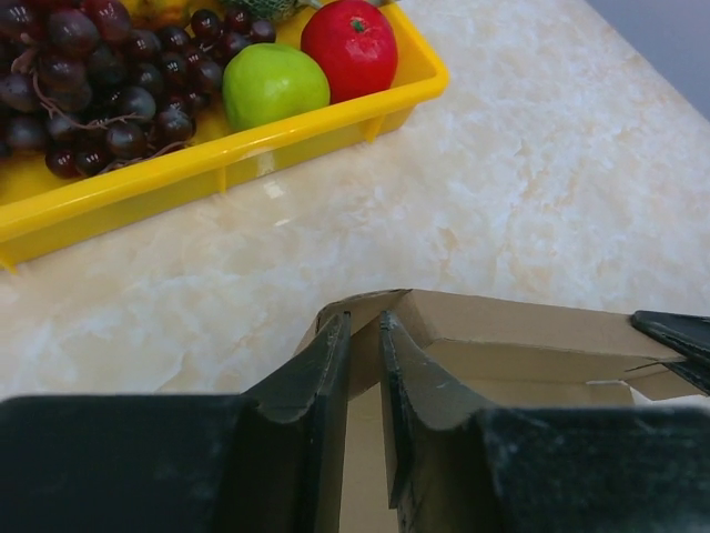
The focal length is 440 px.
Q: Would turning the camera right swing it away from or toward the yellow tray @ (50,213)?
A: Away from.
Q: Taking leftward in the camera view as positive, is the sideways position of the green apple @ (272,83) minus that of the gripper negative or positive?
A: Positive.
